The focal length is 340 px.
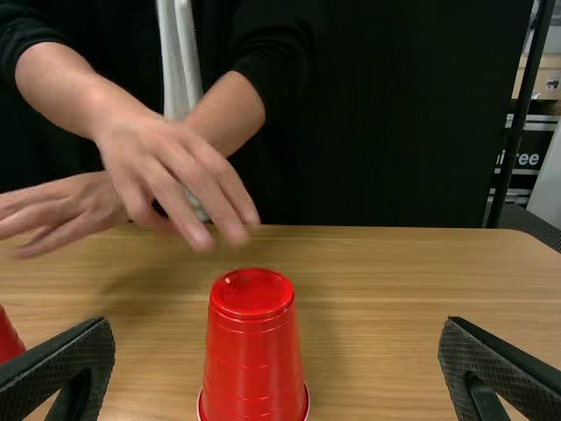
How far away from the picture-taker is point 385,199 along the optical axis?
86.1 centimetres

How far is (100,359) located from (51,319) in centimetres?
37.8

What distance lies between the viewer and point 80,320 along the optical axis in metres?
0.39

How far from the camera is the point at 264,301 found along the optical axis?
0.23 m

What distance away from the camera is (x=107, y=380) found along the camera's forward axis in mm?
94

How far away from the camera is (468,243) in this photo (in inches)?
22.93

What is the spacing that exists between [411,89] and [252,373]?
29.12 inches

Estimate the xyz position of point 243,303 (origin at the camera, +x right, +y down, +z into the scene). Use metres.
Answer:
(-0.021, 0.062, 0.230)

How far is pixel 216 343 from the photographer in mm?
231

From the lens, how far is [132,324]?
1.262 feet

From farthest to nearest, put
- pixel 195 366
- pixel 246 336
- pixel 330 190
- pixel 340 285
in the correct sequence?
1. pixel 330 190
2. pixel 340 285
3. pixel 195 366
4. pixel 246 336

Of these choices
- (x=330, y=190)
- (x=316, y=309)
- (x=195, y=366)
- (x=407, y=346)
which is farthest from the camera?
(x=330, y=190)

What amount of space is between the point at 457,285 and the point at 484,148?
52.0 cm

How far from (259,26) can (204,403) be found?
45.7 centimetres

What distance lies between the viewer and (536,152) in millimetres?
2053

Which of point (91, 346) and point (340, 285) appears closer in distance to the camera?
point (91, 346)

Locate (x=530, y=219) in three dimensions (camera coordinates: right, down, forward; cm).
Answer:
(136.1, 4.1, 178.9)

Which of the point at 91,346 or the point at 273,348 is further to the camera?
the point at 273,348

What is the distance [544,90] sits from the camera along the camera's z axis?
2020mm

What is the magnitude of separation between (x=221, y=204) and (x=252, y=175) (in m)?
0.44

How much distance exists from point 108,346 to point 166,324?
1.033ft

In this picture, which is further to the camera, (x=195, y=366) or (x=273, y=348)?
(x=195, y=366)

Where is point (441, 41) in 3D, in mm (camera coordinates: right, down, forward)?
(365, -374, 738)
